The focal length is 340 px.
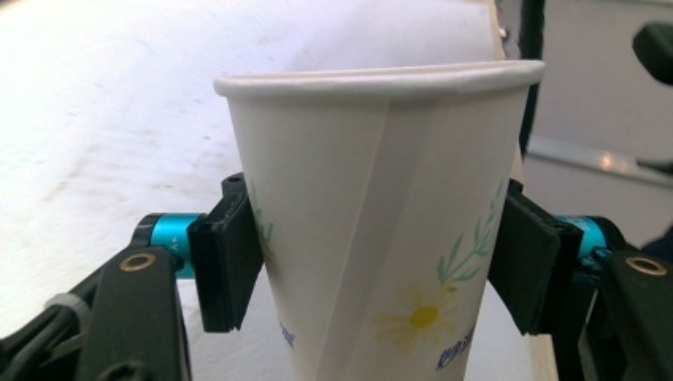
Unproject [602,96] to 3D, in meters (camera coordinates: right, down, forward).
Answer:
(0.894, -0.310, 1.142)

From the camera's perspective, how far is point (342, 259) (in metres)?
0.068

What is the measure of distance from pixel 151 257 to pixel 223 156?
16.0cm

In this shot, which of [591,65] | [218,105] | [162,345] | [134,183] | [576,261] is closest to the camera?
[162,345]

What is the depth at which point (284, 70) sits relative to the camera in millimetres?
292

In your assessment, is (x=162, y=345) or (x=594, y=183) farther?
(x=594, y=183)

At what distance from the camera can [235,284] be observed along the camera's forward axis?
0.263 ft

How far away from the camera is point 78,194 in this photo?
19.7 centimetres

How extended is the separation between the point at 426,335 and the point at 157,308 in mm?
55

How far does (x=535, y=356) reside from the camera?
0.145m

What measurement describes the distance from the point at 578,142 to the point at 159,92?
1.165 meters

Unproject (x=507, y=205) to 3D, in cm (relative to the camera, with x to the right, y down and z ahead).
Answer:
(4.3, 0.4, 8.5)

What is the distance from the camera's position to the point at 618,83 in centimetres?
117.5

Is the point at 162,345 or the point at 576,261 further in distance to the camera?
the point at 576,261

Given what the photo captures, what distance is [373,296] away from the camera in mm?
70

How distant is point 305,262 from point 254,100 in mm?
34

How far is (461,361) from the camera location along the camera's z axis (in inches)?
3.56

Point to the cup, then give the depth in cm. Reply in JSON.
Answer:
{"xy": [381, 215], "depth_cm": 6.2}
